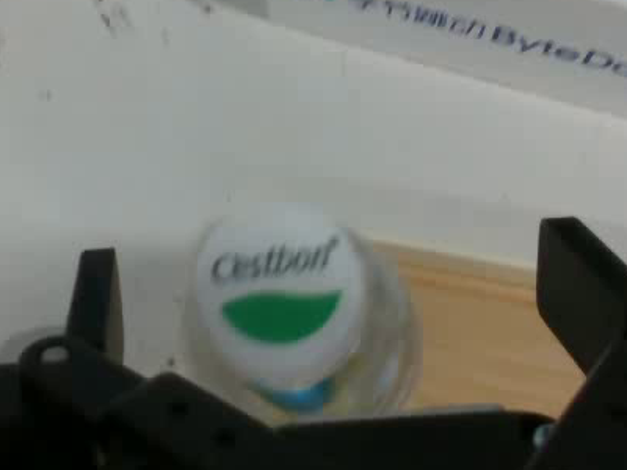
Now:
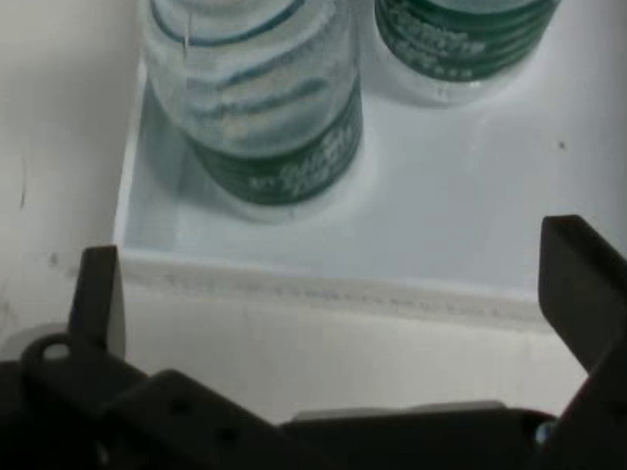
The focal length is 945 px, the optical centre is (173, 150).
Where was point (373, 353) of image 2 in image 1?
[456, 107]
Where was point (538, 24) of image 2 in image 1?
out of view
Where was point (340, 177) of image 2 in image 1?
out of view
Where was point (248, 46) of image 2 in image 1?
out of view
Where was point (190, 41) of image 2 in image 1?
out of view
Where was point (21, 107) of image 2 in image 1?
out of view
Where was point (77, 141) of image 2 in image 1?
out of view
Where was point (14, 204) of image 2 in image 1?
out of view
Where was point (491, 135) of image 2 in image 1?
out of view
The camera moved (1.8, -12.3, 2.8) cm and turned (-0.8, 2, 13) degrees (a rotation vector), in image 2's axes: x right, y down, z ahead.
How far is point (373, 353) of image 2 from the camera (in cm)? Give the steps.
In image 1: (456, 107)
Lens distortion: small
Corrected for the turn = (456, 107) rotated by (0.8, -2, -13) degrees = (403, 36)
Shift in y = 36 - 353 = -317 px
Pixels from centre = 36 - 150 = -114 px
Depth = (focal length * move down - pixels from centre * move ahead) / shift = (945 * (-12.3) - (-114) * 2.8) / (-317) = (-11623.5 - (-319.2)) / (-317) = -11304.3 / (-317) = 35.7 cm
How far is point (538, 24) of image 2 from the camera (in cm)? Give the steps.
In image 1: out of view, so can't triangulate
Depth: about 30.5 cm
